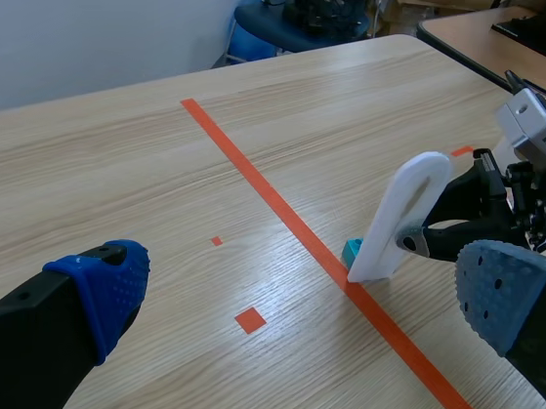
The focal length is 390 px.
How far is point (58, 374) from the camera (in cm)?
8.0
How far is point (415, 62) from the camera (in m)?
0.694
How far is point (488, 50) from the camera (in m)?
0.770
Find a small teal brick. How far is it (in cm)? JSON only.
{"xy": [351, 249], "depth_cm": 36.8}
